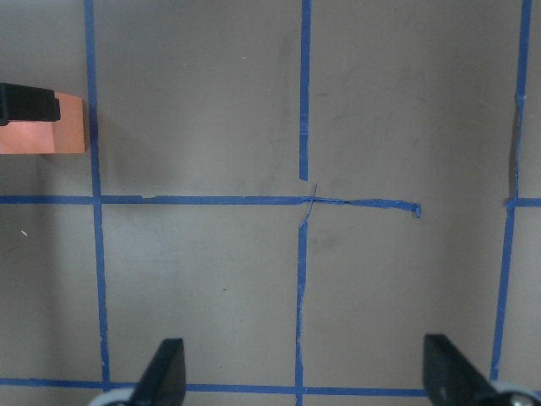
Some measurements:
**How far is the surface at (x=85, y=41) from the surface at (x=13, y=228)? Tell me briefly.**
About 24.3 centimetres apart.

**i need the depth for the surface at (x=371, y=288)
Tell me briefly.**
Roughly 47.4 centimetres.

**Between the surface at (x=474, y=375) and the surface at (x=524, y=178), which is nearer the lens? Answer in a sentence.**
That's the surface at (x=474, y=375).

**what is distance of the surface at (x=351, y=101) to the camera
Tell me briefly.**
Roughly 44.4 centimetres from the viewpoint.

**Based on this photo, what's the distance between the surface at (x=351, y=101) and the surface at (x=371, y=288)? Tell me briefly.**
Just about 22.2 centimetres.

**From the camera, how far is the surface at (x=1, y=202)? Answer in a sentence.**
It's about 47.6 centimetres away.

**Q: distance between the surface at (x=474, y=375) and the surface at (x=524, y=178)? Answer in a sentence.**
I get 41.5 centimetres.

